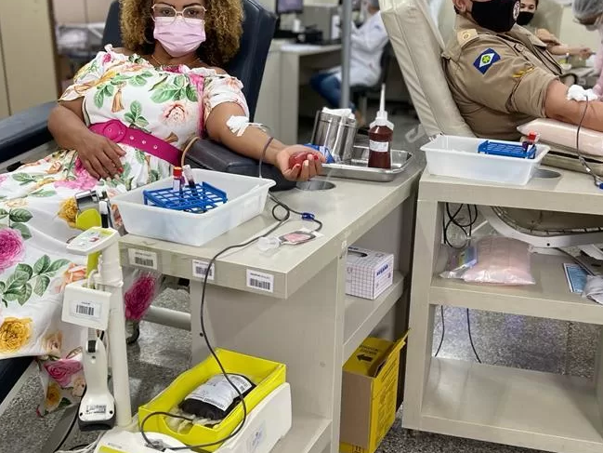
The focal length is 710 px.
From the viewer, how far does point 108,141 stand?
5.23 ft

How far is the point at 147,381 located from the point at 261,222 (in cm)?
97

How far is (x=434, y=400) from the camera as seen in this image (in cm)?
180

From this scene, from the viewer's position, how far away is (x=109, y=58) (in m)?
1.79

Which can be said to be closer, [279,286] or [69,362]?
[279,286]

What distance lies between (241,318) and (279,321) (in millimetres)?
76

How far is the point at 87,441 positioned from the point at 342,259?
91cm

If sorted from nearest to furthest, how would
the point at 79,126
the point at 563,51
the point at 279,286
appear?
the point at 279,286, the point at 79,126, the point at 563,51

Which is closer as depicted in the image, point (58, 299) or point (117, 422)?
point (117, 422)

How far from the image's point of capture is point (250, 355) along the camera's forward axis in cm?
133

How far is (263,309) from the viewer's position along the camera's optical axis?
130cm

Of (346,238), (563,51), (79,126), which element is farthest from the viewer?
(563,51)

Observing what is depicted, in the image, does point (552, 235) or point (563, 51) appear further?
point (563, 51)

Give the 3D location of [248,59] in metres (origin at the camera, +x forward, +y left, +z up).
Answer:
(1.87, 0.14, 0.43)

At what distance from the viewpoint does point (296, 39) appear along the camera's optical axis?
16.5 feet

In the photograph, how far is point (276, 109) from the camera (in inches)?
185

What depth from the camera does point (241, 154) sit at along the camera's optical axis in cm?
151

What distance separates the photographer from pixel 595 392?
1.84 m

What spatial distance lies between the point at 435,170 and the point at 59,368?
89 cm

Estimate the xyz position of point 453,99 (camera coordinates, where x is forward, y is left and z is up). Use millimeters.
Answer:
(1942, -415, 346)

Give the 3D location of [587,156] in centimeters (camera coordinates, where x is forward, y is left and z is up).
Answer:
(160, -65, 16)

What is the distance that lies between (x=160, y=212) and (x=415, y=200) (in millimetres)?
830

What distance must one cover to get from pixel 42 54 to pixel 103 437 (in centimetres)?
336
